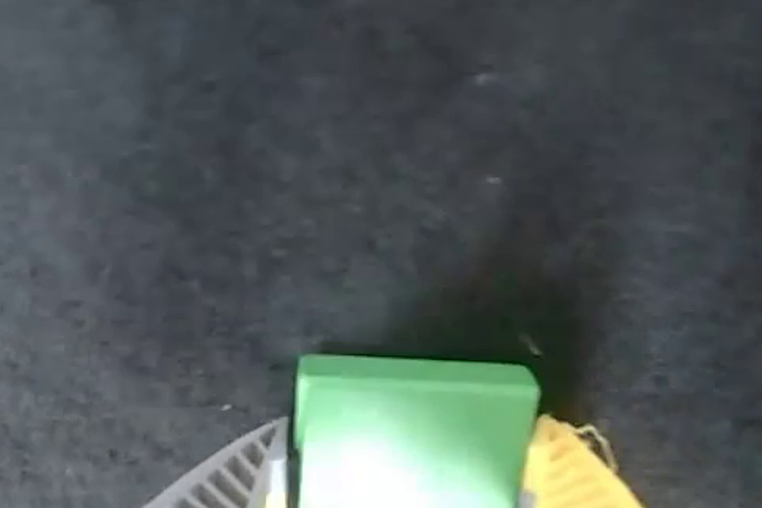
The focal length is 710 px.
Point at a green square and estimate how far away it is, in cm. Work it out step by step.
Pixel: (410, 444)
Edge pixels: (301, 461), (519, 471)
Apparent span = √((519 - 301)² + (471 - 461)²) = 218 px
True span ≈ 3.9 cm
Depth = focal length · true span / apparent span = 710 · 3.9 / 218 = 12.7 cm
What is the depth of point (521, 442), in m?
0.124
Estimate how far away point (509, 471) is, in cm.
12.6
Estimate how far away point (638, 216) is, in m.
0.122
